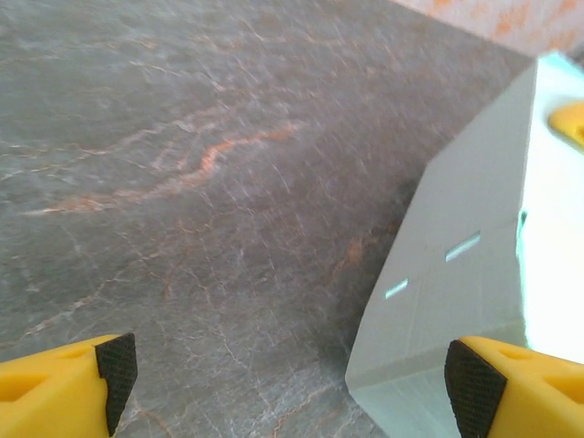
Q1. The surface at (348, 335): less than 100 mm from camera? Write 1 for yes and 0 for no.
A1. 0

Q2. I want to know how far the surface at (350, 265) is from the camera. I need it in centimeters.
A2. 23.8 cm

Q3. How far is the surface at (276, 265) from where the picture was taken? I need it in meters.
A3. 0.213 m

